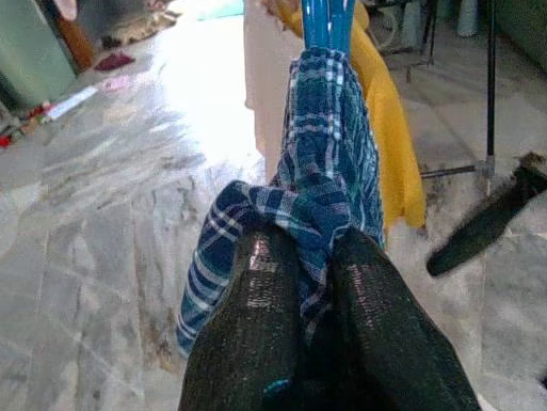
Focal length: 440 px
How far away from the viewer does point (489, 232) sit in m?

approx. 0.213 m

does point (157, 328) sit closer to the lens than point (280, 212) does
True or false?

false

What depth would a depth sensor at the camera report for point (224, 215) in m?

approx. 0.102 m

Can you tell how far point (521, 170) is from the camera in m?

approx. 0.201 m

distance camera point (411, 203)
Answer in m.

approx. 0.638 m

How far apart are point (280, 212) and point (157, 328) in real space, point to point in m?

approx. 1.113 m

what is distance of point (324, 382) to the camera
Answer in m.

approx. 0.072 m

